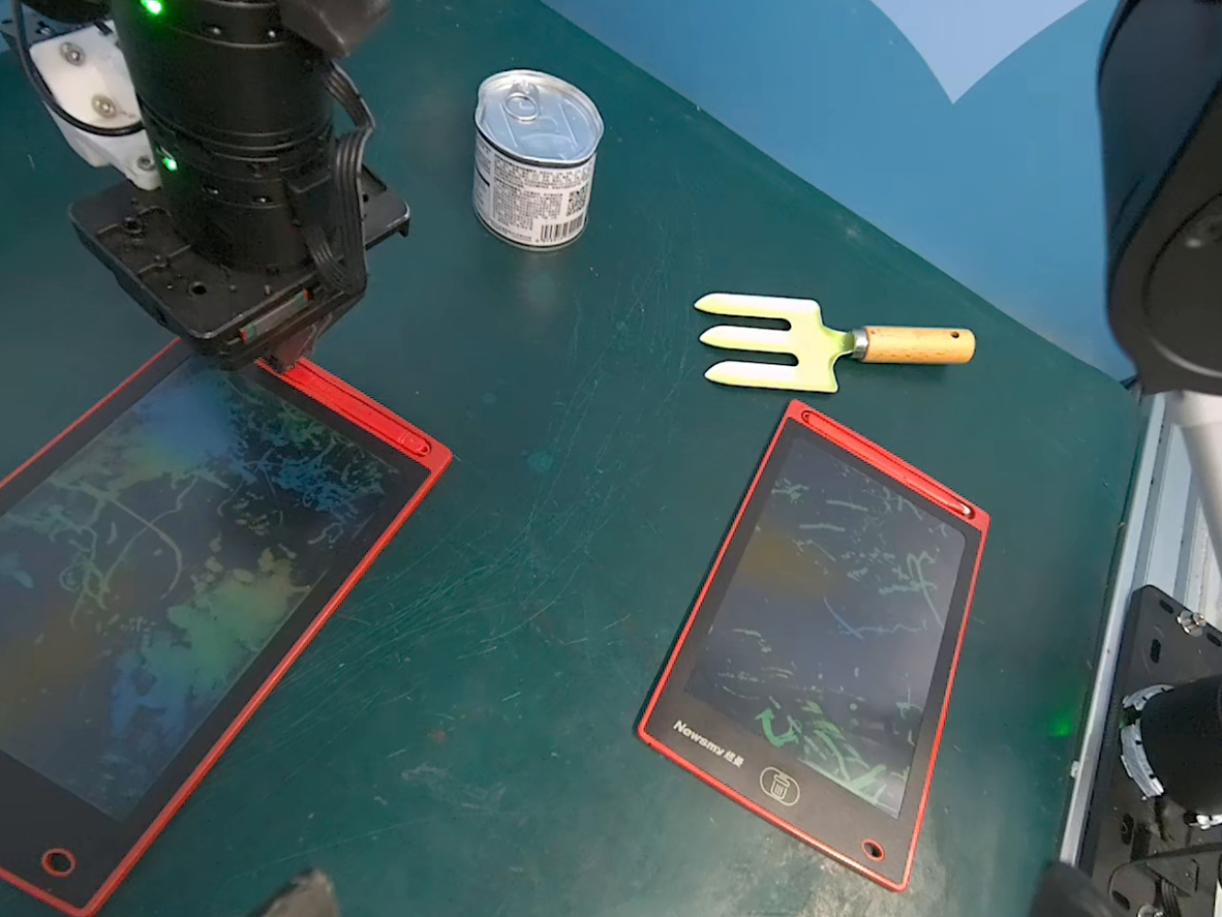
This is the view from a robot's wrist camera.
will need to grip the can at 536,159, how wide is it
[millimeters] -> 68mm
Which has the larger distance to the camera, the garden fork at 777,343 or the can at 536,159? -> The garden fork
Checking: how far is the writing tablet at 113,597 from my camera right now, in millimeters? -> 286mm
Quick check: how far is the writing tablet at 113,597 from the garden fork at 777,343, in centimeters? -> 36.0cm
